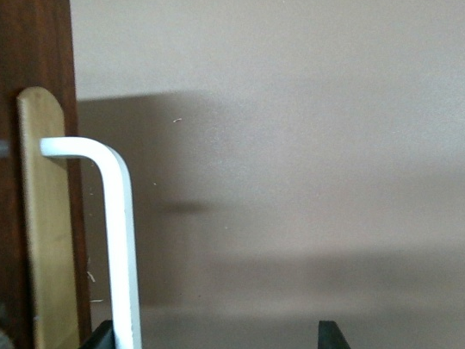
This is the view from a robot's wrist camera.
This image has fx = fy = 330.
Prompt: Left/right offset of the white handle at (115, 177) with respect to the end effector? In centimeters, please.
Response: left 4 centimeters

